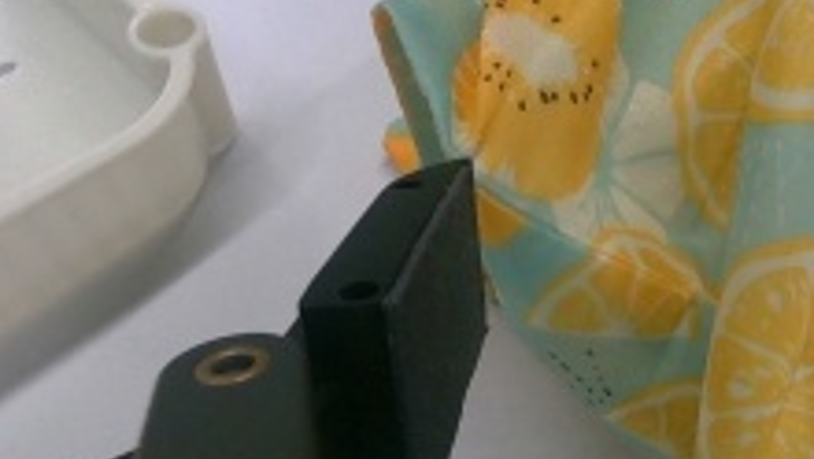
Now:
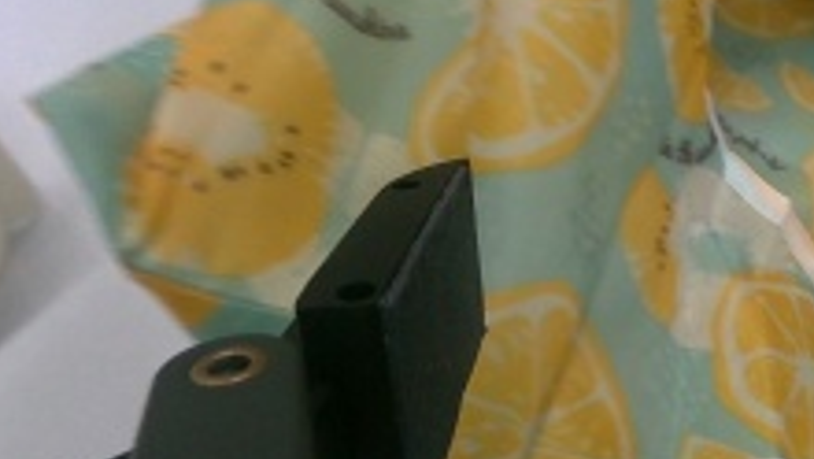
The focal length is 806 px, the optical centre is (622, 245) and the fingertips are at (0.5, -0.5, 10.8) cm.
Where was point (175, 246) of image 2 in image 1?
[497, 159]
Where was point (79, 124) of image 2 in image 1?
[416, 31]
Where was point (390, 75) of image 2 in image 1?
[657, 26]
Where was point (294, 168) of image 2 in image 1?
[590, 102]
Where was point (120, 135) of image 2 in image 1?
[450, 46]
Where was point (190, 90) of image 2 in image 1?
[511, 13]
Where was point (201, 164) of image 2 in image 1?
[524, 84]
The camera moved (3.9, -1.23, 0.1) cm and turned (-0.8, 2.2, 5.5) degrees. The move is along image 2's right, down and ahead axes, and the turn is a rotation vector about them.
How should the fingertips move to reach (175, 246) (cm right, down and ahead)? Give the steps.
Same point in image 1: (497, 159)
Lens distortion: small
With the camera's turn undone = (497, 159) rotated by (0.8, -2.2, -5.5) degrees = (457, 161)
Parallax in x = 457 − 175 = 282 px
Pixels from centre = 457 − 622 = -165 px
Depth = (focal length × move right − pixels from centre × move ahead) / parallax = (806 × 3.9 − (-165) × 0.1) / 282 = (3143.4 − (-16.5)) / 282 = 3159.9 / 282 = 11.2 cm
Right of the camera = (x − centre x) × depth / focal length = (175 − 622) × 11.2 / 806 = -6.2 cm
Down from the camera = (y − centre y) × depth / focal length = (246 − 245) × 11.2 / 806 = 0.0 cm
Offset = (right, down, depth) − fingertips = (-6.2, 0.0, 11.2) − (0.5, -0.5, 10.8) = (-6.7, 0.5, 0.4) cm
Between the fingers? no
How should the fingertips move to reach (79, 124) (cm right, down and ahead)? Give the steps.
Same point in image 1: (416, 31)
Lens distortion: small
With the camera's turn undone = (416, 31) rotated by (0.8, -2.2, -5.5) degrees = (361, 39)
Parallax in x = 361 − 79 = 282 px
Pixels from centre = 361 − 622 = -261 px
Depth = (focal length × move right − pixels from centre × move ahead) / parallax = (806 × 3.9 − (-261) × 0.1) / 282 = (3143.4 − (-26.1)) / 282 = 3169.5 / 282 = 11.2 cm
Right of the camera = (x − centre x) × depth / focal length = (79 − 622) × 11.2 / 806 = -7.5 cm
Down from the camera = (y − centre y) × depth / focal length = (124 − 245) × 11.2 / 806 = -1.7 cm
Offset = (right, down, depth) − fingertips = (-7.5, -1.7, 11.2) − (0.5, -0.5, 10.8) = (-8.0, -1.2, 0.4) cm
Between the fingers? no
